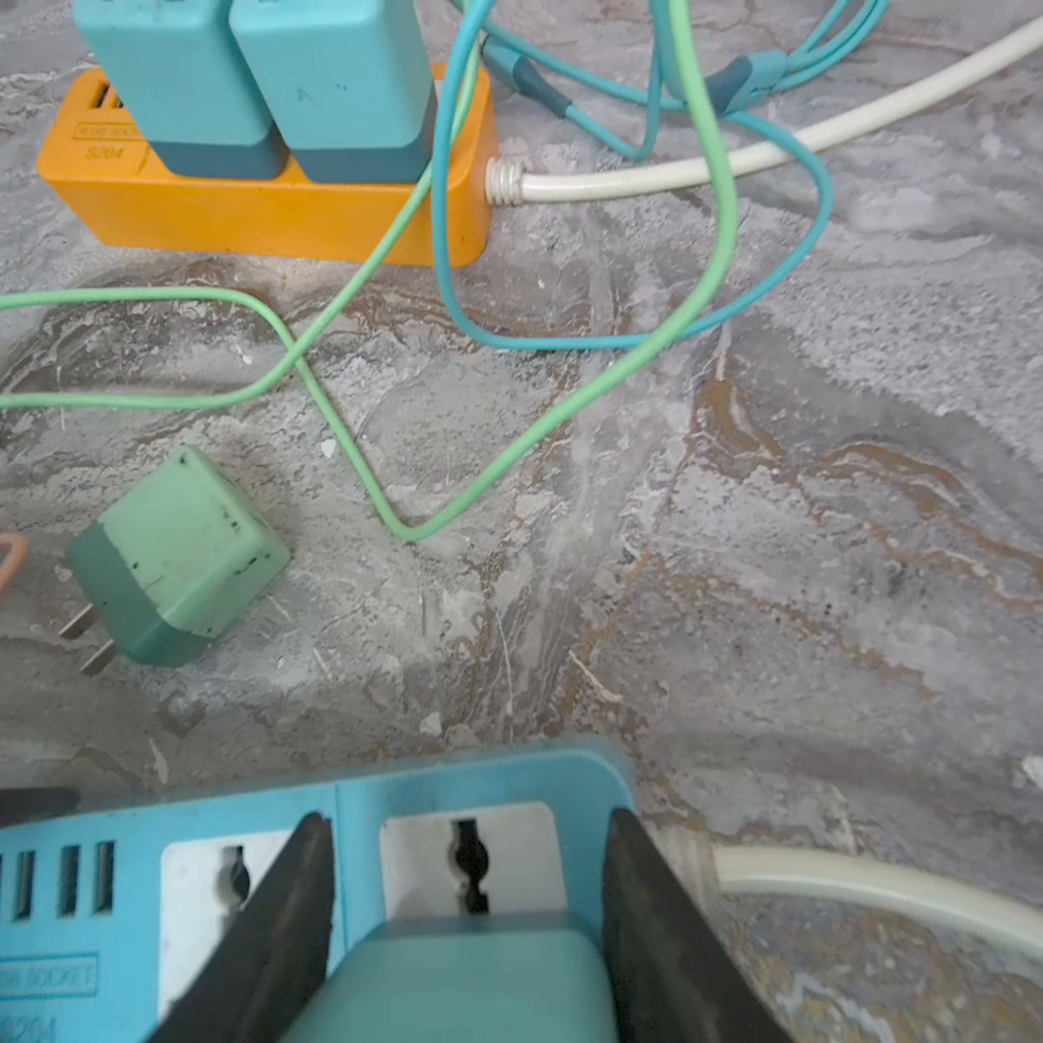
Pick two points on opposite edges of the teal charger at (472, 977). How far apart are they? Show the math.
Physical size ≈ 3.7 cm
Opposite edges: (329, 977), (607, 977)
Apparent size = 607 - 329 = 278 px
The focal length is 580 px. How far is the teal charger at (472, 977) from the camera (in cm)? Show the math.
Depth = focal length · physical size / apparent size = 580 · 3.7 / 278 = 7.7 cm
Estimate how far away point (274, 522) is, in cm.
18.6
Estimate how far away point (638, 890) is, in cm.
7.6
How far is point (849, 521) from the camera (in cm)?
15.9
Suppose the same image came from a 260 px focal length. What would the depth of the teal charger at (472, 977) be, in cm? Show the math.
Depth = focal length · physical size / apparent size = 260 · 3.7 / 278 = 3.5 cm
